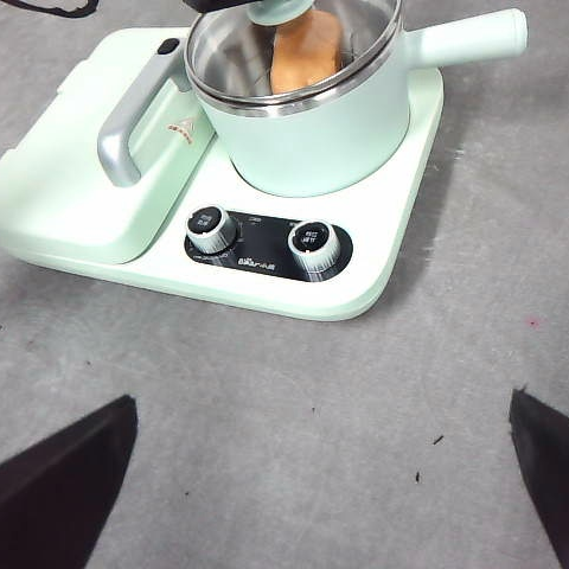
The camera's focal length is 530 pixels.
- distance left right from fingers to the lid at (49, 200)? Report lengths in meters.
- It's 0.215 m to the left.
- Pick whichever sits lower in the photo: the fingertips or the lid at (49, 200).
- The fingertips are lower in the photo.
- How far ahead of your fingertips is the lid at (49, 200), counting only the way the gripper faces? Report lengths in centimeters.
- Looks like 31.6 cm.
